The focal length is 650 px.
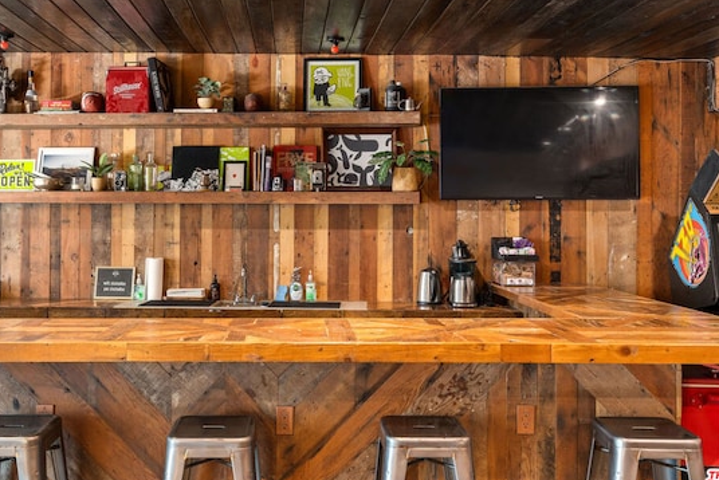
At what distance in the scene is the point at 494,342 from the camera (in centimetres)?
211

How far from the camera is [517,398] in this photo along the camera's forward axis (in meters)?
2.48

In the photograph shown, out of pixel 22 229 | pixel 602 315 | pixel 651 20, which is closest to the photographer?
pixel 602 315

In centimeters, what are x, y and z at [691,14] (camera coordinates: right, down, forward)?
(170, -116, 334)

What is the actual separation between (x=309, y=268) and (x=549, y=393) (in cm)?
211

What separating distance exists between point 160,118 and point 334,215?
1.26 metres

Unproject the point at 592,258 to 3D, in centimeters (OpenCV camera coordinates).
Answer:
(154, 12, 433)

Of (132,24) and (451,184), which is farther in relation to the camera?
(451,184)

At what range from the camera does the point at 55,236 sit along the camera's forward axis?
421 centimetres

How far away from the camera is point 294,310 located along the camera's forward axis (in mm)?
3773

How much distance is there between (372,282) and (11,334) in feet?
8.10

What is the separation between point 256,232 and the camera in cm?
425

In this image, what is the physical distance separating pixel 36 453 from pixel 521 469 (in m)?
1.71

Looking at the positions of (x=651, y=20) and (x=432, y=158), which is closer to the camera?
(x=651, y=20)

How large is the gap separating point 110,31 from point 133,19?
0.32 m

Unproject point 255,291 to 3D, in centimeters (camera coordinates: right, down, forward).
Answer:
(-69, 34, 424)

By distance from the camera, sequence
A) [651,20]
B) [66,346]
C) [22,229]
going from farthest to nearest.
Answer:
[22,229]
[651,20]
[66,346]

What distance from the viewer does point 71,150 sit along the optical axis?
420cm

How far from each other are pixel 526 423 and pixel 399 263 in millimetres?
1925

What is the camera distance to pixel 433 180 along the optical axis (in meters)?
4.30

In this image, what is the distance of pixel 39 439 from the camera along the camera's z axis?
2.05 m

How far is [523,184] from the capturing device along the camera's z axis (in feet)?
13.9

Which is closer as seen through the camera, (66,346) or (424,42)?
(66,346)
